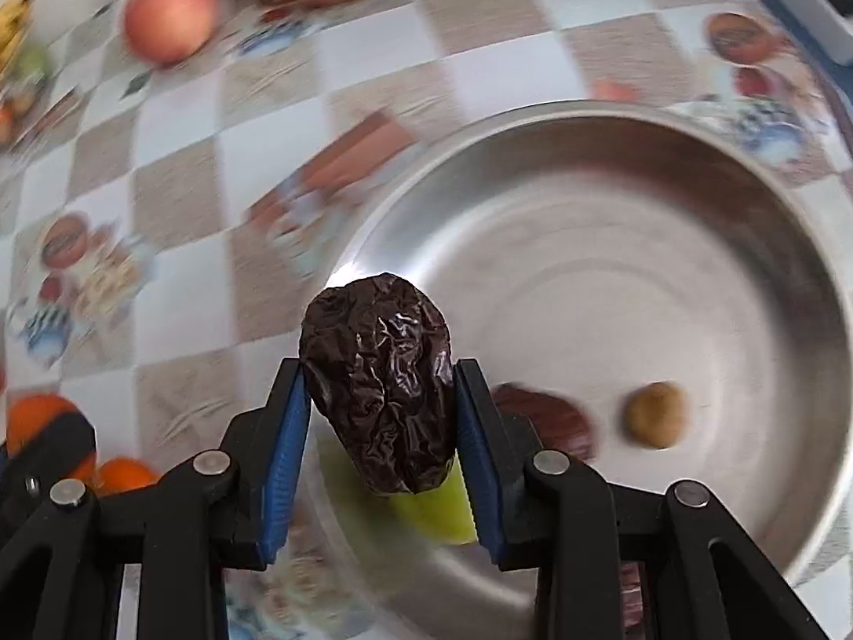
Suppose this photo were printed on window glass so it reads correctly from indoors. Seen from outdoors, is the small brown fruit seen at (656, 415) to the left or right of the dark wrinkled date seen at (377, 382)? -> left
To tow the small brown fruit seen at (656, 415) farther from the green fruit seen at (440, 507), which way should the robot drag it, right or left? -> right
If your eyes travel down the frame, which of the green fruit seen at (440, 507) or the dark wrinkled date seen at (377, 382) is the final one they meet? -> the green fruit
